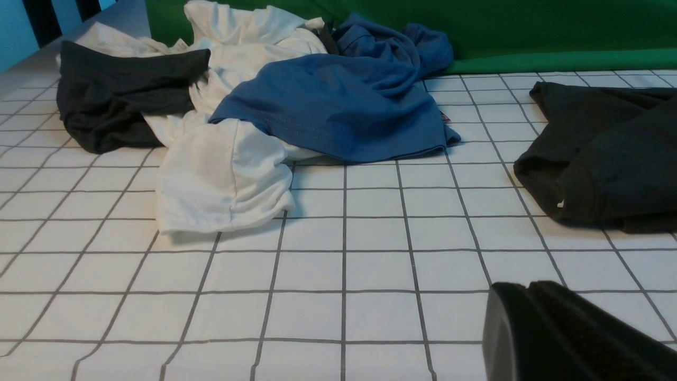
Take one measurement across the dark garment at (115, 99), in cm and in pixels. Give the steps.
Physical size ≈ 15.1 cm
Endpoints: (56, 96), (192, 103)
Size in pixels = √((192 - 56)² + (103 - 96)²) = 136 px
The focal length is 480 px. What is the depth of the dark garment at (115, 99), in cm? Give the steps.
Depth = focal length × physical size / size in pixels = 480 × 15.1 / 136 = 53.3 cm
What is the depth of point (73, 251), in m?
0.37
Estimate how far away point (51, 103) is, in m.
0.60
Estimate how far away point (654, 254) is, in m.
0.34
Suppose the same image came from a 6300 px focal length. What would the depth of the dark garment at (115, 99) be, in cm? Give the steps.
Depth = focal length × physical size / size in pixels = 6300 × 15.1 / 136 = 699.5 cm
